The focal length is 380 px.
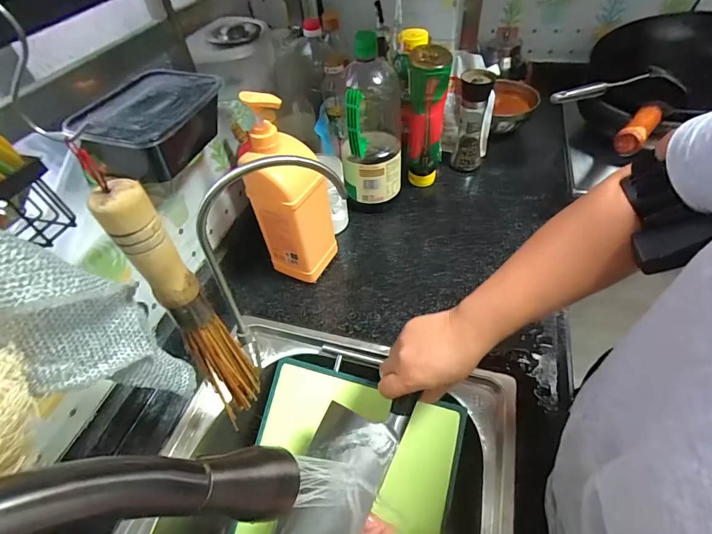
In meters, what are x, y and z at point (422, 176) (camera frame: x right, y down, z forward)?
(0.132, -0.180, 0.761)

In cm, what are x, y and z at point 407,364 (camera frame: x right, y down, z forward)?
(5.3, 10.0, 39.0)

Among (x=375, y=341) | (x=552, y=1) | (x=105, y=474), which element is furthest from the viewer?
(x=552, y=1)

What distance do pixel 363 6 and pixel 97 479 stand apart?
97.0 centimetres

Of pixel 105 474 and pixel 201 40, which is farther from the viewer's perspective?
pixel 201 40

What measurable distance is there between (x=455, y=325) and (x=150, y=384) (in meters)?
0.271

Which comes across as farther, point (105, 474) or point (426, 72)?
point (426, 72)

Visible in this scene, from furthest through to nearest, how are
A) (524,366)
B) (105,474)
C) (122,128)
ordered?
(524,366) > (122,128) > (105,474)

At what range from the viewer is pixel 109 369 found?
0.711ft

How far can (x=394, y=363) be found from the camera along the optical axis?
0.401 meters

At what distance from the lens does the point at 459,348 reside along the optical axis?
14.88 inches

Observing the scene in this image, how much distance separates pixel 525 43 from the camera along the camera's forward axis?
932mm

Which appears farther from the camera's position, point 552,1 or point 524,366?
point 552,1

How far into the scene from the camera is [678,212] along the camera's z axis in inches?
12.17

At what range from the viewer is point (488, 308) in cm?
37.5

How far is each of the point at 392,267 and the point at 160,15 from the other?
18.63 inches

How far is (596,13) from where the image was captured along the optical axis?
89.8 cm

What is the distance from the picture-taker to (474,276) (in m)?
0.612

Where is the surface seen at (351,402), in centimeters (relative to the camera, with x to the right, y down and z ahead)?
(-0.6, 18.2, 51.2)

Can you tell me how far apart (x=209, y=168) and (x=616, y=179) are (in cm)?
52.2

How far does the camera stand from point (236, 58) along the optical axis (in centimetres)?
57.4

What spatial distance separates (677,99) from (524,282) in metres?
0.682

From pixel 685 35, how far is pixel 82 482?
1.082m
